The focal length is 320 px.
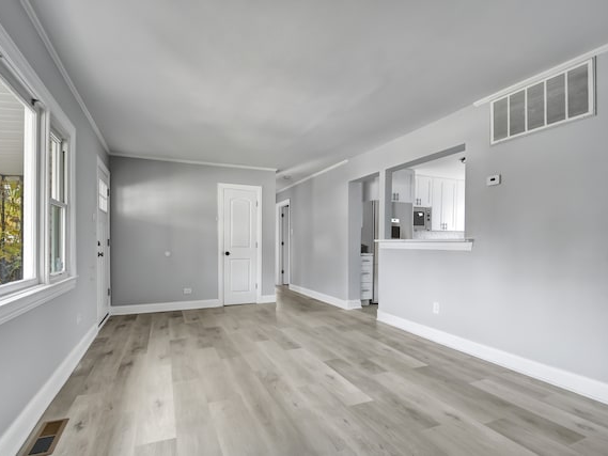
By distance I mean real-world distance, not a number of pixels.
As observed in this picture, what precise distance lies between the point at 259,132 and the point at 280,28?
200 cm

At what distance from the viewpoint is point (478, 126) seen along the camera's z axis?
324cm

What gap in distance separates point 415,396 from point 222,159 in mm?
4395

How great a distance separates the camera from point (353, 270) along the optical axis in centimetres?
530

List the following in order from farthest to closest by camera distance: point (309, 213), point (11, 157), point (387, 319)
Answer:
1. point (309, 213)
2. point (387, 319)
3. point (11, 157)

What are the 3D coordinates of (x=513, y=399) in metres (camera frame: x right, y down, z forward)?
(1.51, 1.24, 2.33)

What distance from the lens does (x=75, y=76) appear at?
2600 mm

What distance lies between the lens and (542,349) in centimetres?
268

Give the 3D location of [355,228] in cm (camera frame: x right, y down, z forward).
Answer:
(85, 0, 534)

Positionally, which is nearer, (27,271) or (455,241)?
(27,271)

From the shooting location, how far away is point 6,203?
5.53 ft

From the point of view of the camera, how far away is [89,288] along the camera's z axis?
3.36 meters

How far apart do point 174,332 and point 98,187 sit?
212 cm

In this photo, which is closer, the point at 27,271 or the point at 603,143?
the point at 27,271

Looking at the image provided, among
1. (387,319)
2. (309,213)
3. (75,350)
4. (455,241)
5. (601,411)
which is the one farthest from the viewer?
(309,213)

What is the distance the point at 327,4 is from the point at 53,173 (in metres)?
2.43

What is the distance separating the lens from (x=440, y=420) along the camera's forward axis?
2.05 m

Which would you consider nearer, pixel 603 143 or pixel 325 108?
pixel 603 143

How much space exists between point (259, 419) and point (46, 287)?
1.62 metres

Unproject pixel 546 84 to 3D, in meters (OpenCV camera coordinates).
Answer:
(1.99, -1.17, 2.67)

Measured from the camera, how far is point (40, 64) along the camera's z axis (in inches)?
79.9

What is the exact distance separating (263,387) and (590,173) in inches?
116

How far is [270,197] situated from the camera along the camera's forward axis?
595 cm
